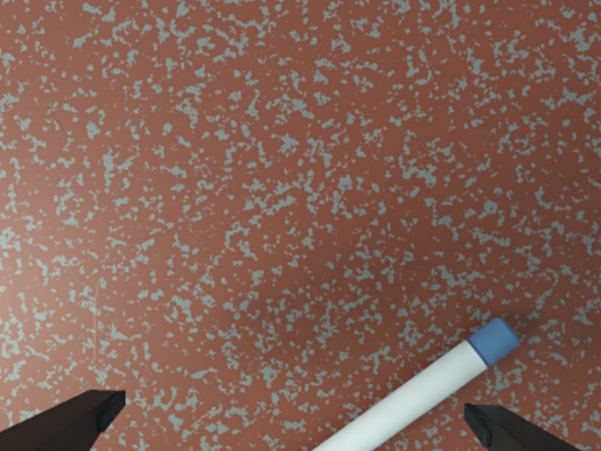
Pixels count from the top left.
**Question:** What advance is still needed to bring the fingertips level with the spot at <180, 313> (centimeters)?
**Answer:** 3.2

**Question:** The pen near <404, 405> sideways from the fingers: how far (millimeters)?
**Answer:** 31 to the right

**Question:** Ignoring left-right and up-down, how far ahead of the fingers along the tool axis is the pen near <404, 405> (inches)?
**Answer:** 0.9

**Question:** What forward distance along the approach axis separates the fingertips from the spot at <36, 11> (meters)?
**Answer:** 0.033

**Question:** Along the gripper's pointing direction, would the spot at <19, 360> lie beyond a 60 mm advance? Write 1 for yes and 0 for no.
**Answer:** 0

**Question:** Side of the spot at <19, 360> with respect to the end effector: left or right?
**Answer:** left

